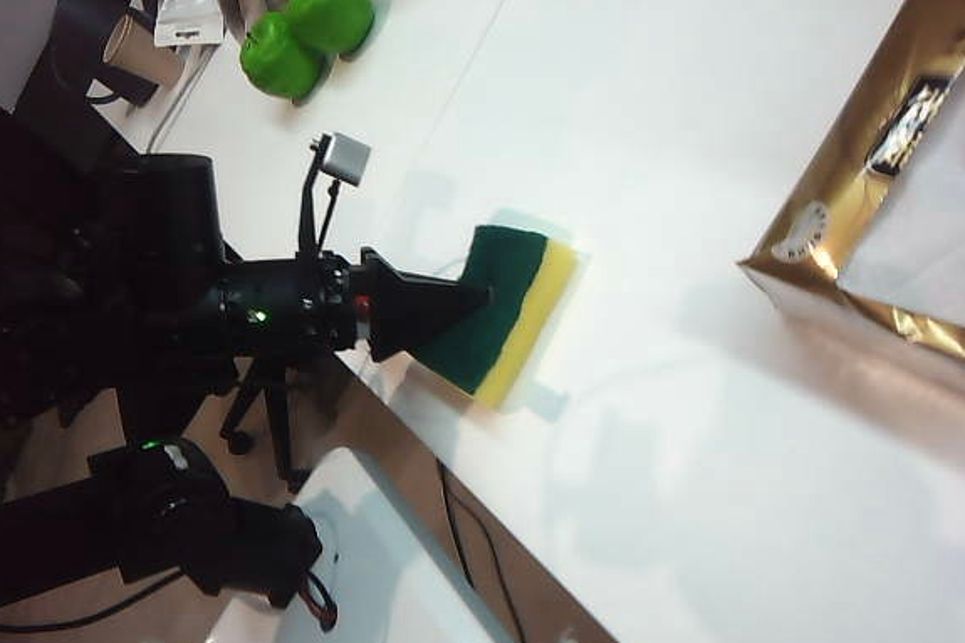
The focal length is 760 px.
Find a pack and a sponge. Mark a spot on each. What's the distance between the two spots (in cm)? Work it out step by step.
Pack: pixel (908, 126), depth ≈ 26.3 cm
Sponge: pixel (514, 309), depth ≈ 45.8 cm
Offset in the image plane ≈ 12.7 cm
Depth offset = 45.8 − 26.3 = 19.5 cm
Total distance = √(offset in the image plane² + depth offset²) = √(12.7² + 19.5²) = 23.3 cm
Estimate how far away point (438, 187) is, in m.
0.58
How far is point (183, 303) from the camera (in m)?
0.41
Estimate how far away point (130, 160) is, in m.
0.40
